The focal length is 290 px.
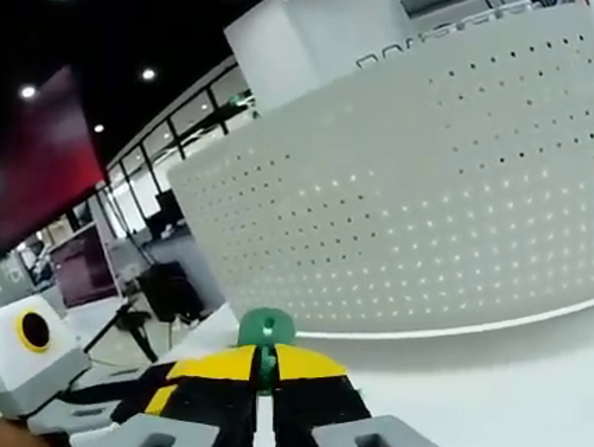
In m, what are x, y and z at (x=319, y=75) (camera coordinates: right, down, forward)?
(0.229, -1.335, 2.441)

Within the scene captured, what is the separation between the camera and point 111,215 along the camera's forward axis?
5367mm

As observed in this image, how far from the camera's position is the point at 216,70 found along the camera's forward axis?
3.579 meters

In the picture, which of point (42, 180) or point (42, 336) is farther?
point (42, 180)

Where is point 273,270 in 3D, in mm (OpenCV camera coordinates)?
(-38, 79, 484)

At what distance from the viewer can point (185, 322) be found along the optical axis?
95.99 inches

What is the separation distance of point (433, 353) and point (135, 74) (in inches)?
168.60

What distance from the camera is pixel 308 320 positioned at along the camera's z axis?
19.45 inches

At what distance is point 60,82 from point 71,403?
2.489 feet

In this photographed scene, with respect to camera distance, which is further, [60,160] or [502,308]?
[60,160]

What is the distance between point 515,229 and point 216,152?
432mm

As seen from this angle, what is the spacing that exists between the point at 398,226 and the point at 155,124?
205.61 inches

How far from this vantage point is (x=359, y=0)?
211.2cm

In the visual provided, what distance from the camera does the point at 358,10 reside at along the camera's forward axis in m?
2.166

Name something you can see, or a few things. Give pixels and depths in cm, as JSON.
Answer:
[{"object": "mounting plate", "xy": [427, 212], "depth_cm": 32.4}, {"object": "dark screen", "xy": [43, 177], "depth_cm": 55.7}]

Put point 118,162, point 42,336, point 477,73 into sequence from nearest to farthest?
1. point 42,336
2. point 477,73
3. point 118,162

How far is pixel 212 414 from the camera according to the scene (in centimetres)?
6.4

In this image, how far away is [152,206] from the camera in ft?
17.026
